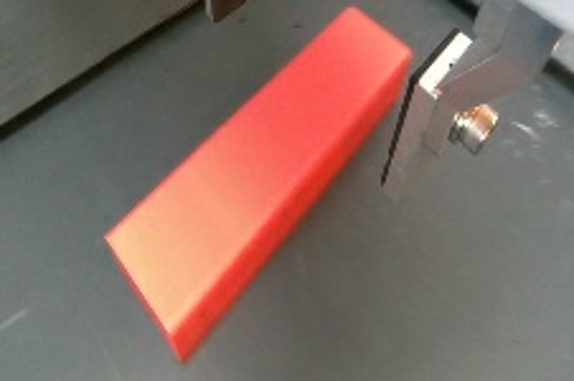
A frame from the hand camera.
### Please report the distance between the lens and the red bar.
145 mm

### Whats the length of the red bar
149 mm

